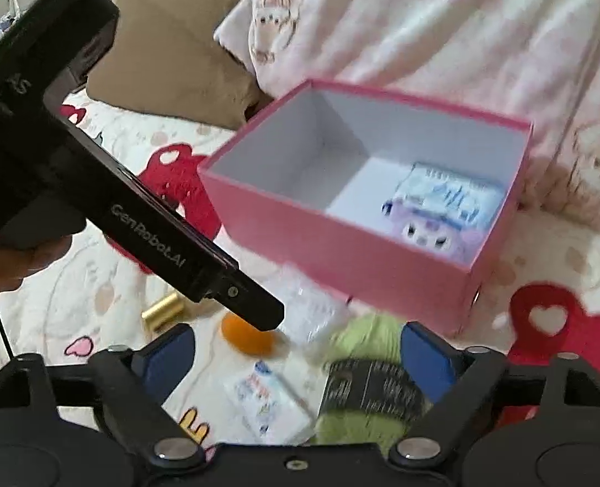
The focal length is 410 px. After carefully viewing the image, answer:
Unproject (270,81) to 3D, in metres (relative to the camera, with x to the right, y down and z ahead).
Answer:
(-0.042, -0.233, 0.567)

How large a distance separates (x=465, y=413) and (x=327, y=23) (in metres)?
0.51

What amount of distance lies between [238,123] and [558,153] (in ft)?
1.44

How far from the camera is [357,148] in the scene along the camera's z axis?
530 millimetres

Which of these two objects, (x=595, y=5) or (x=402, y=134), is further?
(x=402, y=134)

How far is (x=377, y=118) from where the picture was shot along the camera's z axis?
470 mm

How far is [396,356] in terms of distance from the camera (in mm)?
281

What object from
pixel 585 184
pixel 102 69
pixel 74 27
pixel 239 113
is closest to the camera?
pixel 74 27

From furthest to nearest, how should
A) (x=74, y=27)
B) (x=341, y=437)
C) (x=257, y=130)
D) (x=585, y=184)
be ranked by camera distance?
(x=257, y=130) → (x=585, y=184) → (x=341, y=437) → (x=74, y=27)

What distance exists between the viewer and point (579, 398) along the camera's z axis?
0.07 m

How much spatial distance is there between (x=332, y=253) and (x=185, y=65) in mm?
497

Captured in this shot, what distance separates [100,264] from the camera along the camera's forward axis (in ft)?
1.63

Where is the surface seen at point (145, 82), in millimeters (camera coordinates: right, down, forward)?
(-301, -314, 729)

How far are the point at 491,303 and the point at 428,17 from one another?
1.023 feet

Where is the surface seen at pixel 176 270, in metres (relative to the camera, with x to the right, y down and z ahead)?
(-0.053, 0.011, 0.171)

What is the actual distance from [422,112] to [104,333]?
42.7cm

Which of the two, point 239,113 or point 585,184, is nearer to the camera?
point 585,184

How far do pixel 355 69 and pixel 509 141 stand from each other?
0.22 meters

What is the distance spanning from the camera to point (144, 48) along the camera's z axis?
0.72m

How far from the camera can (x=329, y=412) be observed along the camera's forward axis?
27.1 cm

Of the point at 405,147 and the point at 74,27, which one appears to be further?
the point at 405,147

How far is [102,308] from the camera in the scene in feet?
1.46

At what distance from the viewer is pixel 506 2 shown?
0.34 m
